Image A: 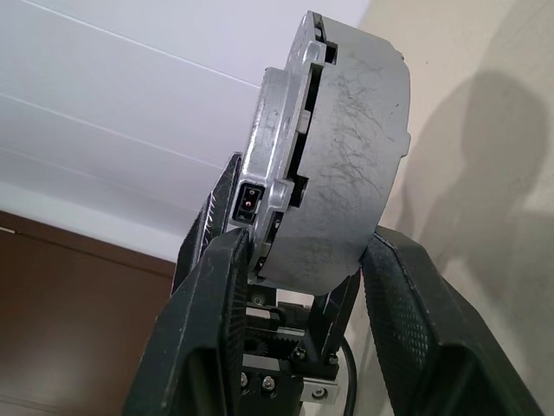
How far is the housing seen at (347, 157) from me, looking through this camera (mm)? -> Approx. 84 mm
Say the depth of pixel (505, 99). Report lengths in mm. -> Approx. 152 mm
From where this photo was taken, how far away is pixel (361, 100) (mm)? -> Approx. 85 mm
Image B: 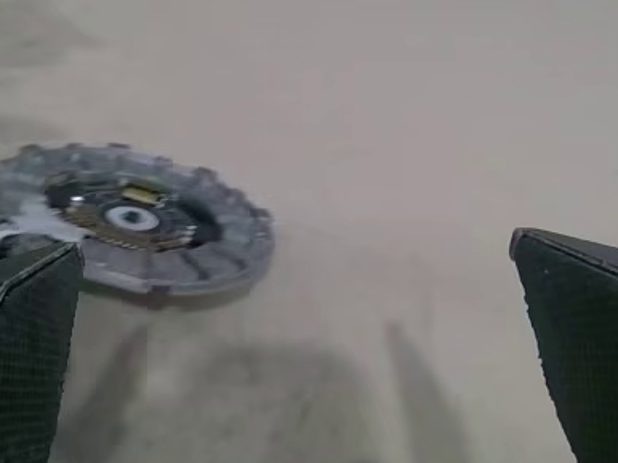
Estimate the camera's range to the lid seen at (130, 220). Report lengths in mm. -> Approx. 197 mm
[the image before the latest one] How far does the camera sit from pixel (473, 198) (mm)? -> Approx. 152 mm
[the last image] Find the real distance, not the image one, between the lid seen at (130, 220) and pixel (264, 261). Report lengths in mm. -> Approx. 45 mm
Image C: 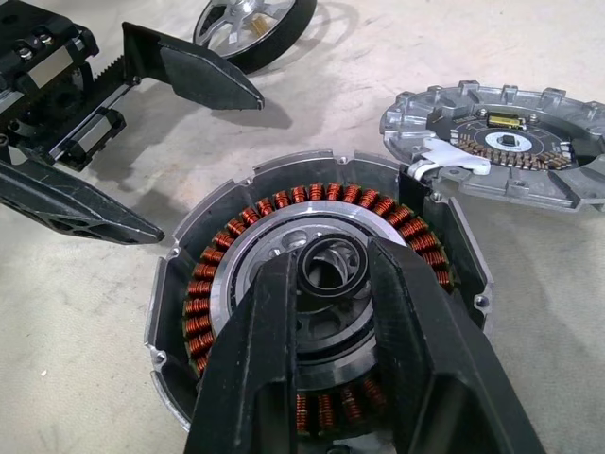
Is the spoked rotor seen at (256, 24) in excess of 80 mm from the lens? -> Yes
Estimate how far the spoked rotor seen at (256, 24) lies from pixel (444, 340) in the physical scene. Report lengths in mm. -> Approx. 204 mm
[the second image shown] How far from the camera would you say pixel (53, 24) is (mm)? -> Approx. 303 mm
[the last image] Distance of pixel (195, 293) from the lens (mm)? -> Approx. 110 mm
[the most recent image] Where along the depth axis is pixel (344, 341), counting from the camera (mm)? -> Approx. 90 mm
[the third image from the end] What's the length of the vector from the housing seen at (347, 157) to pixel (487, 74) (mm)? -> Approx. 136 mm
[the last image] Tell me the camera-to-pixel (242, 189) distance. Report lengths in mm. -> Approx. 125 mm
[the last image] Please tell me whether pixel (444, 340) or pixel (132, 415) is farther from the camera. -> Pixel (132, 415)
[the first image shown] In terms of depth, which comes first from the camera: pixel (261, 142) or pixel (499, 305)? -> Pixel (261, 142)
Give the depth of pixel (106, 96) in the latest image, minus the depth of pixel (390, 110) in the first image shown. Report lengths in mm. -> 83 mm
